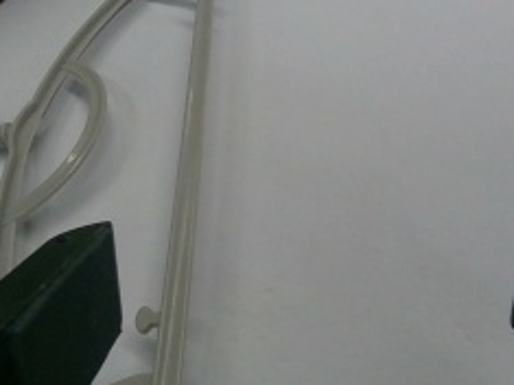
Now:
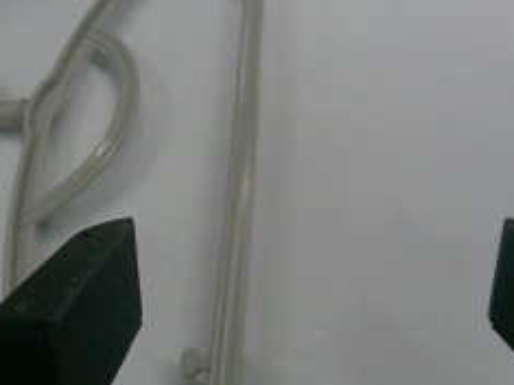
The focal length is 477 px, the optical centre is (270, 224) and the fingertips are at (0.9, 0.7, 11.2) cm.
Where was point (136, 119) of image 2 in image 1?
[104, 130]
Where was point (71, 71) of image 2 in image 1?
[49, 98]
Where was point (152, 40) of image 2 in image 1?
[122, 68]
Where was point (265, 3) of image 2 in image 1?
[214, 27]
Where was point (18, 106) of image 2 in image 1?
[4, 129]
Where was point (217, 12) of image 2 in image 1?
[180, 40]
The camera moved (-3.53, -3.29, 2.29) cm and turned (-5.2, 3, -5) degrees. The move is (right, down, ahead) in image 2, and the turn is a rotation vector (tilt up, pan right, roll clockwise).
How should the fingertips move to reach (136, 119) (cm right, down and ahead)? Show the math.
Match in image 1: (104, 130)
Lens distortion: small
Without the rotation = (104, 130) rotated by (5.2, -3, 5) degrees = (82, 66)
Parallax in x = 82 - 136 = -54 px
Pixels from centre = 82 - 270 = -188 px
Depth = (focal length · move right - pixels from centre · move ahead) / parallax = (477 · (-3.53) - (-188) · 2.29) / (-54) = (-1683.81 - (-430.52)) / (-54) = -1253.29 / (-54) = 23.2 cm
Right of the camera = (x - centre x) · depth / focal length = (136 - 270) · 23.2 / 477 = -6.5 cm
Down from the camera = (y - centre y) · depth / focal length = (119 - 224) · 23.2 / 477 = -5.1 cm
Offset = (right, down, depth) - fingertips = (-6.5, -5.1, 23.2) - (0.9, 0.7, 11.2) = (-7.4, -5.8, 12.0) cm
Would closing now pinch that exact spot? no
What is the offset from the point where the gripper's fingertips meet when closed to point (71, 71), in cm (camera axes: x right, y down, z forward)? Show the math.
Match in image 1: (49, 98)
Lens distortion: small
Without the rotation = (49, 98) rotated by (5.2, -3, 5) degrees = (25, 25)
Parallax in x = 25 - 71 = -46 px
Pixels from centre = 25 - 270 = -245 px
Depth = (focal length · move right - pixels from centre · move ahead) / parallax = (477 · (-3.53) - (-245) · 2.29) / (-46) = (-1683.81 - (-561.05)) / (-46) = -1122.76 / (-46) = 24.4 cm
Right of the camera = (x - centre x) · depth / focal length = (71 - 270) · 24.4 / 477 = -10.2 cm
Down from the camera = (y - centre y) · depth / focal length = (71 - 224) · 24.4 / 477 = -7.8 cm
Offset = (right, down, depth) - fingertips = (-10.2, -7.8, 24.4) - (0.9, 0.7, 11.2) = (-11.1, -8.5, 13.2) cm
Would closing now pinch that exact spot? no
